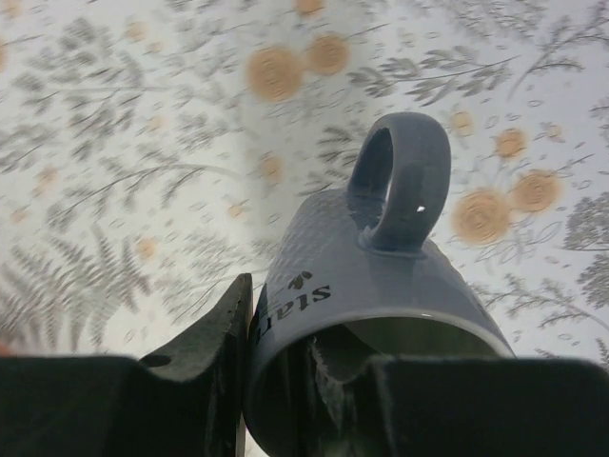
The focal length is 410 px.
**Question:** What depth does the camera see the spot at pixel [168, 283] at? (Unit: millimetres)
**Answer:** 316 millimeters

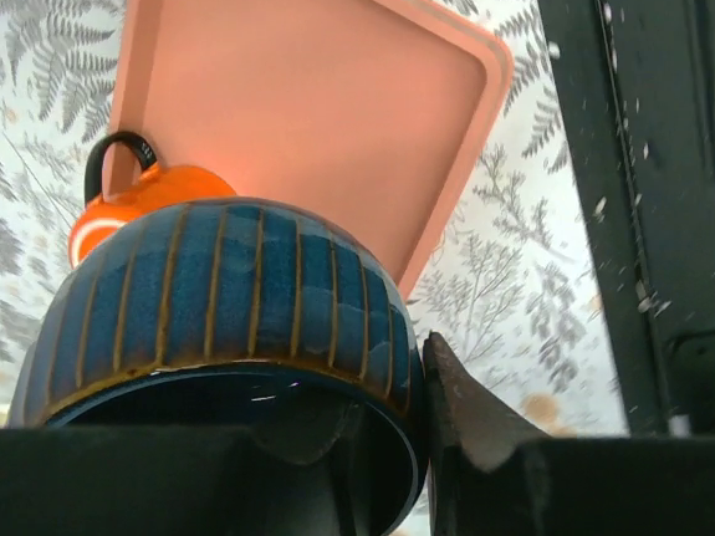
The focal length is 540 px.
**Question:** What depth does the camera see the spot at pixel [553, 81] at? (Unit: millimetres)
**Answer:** 317 millimeters

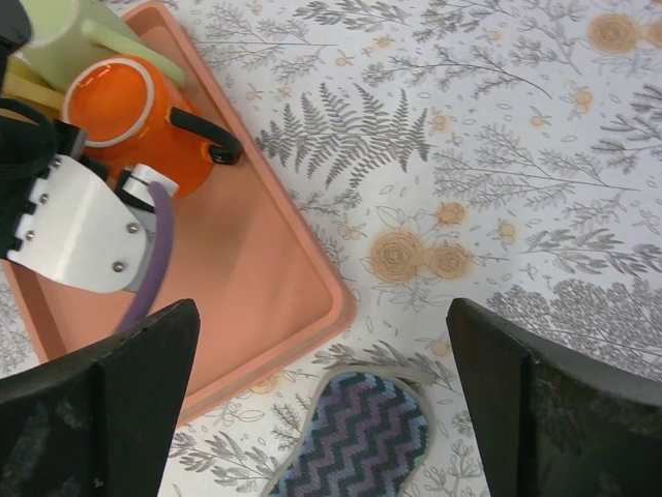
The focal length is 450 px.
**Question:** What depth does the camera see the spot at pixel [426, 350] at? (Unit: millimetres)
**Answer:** 338 millimeters

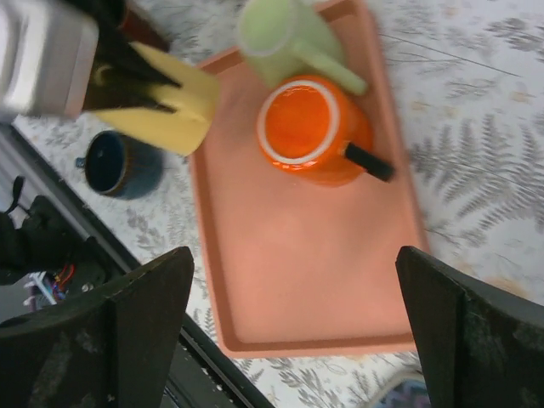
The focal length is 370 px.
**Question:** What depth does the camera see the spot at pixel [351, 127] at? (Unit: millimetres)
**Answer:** 294 millimeters

